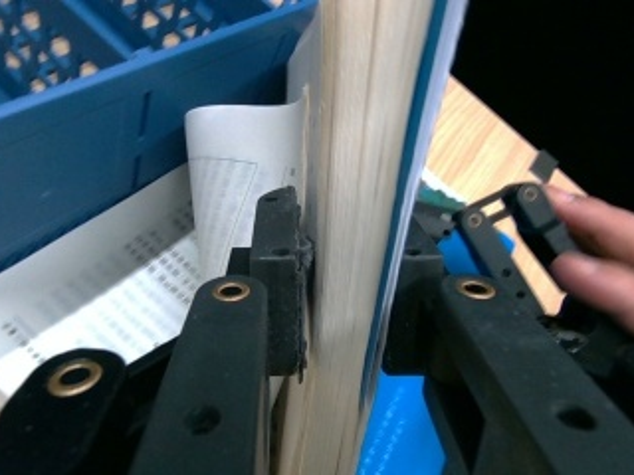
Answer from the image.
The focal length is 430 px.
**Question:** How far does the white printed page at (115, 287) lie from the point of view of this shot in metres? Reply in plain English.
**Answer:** In camera coordinates, the white printed page at (115, 287) has a depth of 0.177 m.

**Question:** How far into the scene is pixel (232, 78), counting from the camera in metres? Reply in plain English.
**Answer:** From the lens, pixel (232, 78) is about 0.192 m away.

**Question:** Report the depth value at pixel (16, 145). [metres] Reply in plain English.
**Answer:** The z-distance from the camera to pixel (16, 145) is 0.118 m.

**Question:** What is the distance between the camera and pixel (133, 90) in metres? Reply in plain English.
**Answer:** The z-distance from the camera to pixel (133, 90) is 0.141 m.

